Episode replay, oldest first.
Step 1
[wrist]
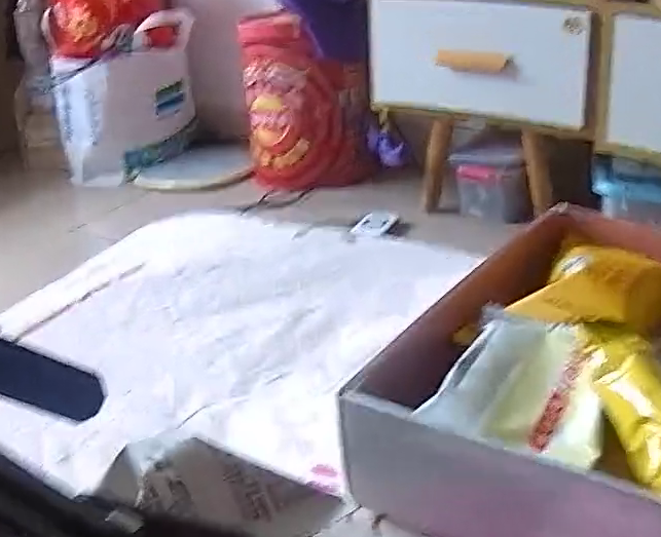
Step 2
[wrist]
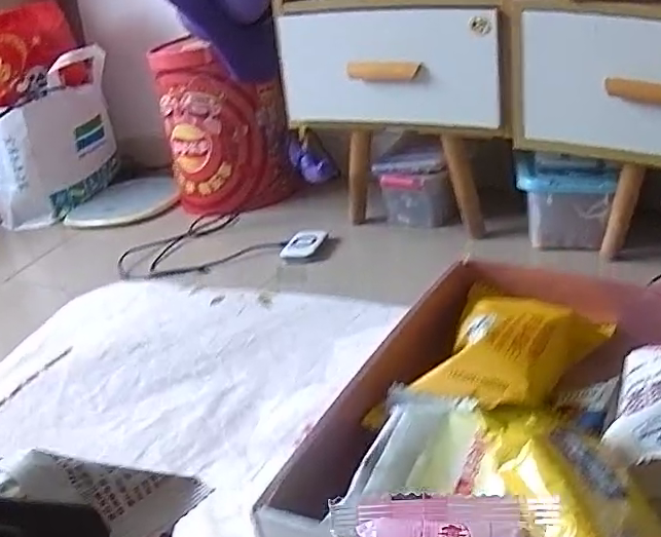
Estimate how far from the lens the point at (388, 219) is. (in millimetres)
About 1366 mm.
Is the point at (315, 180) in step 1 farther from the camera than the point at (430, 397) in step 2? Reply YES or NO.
YES.
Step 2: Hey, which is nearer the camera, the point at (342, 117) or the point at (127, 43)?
The point at (342, 117).
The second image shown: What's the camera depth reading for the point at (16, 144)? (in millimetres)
About 1591 mm.
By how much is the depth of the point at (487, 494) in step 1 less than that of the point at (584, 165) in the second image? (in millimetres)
967 mm.
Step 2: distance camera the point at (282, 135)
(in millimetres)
About 1486 mm.
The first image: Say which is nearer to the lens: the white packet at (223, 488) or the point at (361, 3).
The white packet at (223, 488).
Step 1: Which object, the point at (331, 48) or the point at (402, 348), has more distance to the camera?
The point at (331, 48).
